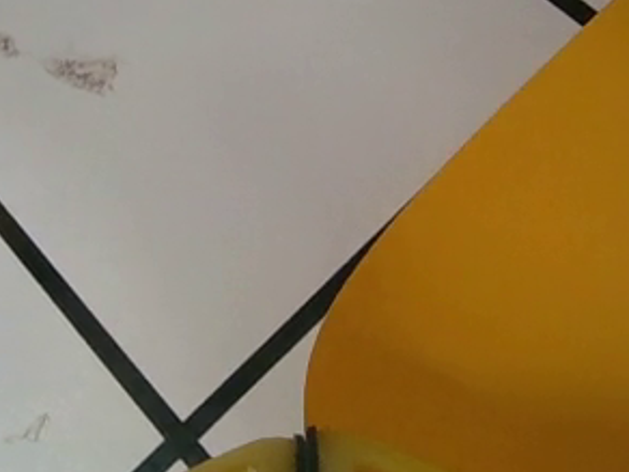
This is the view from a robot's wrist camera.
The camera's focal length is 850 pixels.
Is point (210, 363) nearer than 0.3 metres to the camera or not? Yes.
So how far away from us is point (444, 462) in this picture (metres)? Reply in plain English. About 0.131 metres from the camera.
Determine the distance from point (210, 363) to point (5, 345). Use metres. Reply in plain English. About 0.038 metres apart.
